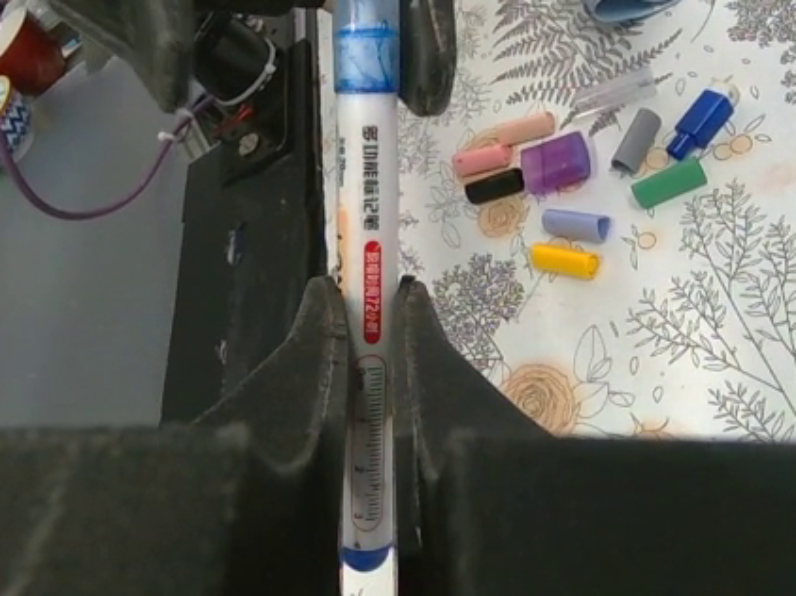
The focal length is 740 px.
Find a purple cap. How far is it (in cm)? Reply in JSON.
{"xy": [553, 165], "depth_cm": 36.2}
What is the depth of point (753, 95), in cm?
33.0
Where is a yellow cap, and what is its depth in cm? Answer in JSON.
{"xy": [557, 259], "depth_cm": 33.8}
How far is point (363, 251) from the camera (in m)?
0.132
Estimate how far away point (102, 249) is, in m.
0.638
